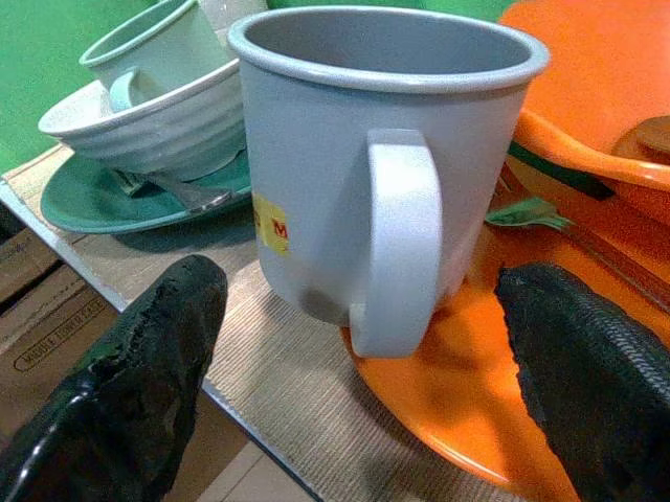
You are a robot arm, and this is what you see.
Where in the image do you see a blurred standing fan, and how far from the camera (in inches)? No blurred standing fan visible.
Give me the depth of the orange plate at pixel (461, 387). About 4.9 inches.
